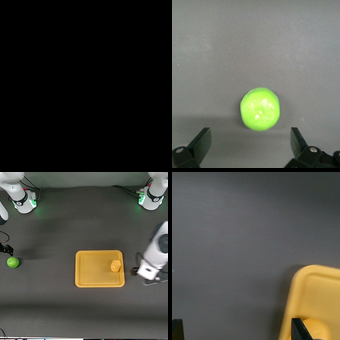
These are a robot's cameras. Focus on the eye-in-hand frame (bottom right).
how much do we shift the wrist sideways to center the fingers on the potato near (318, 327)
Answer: right by 13.6 centimetres
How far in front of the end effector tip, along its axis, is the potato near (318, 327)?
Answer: 16.7 centimetres
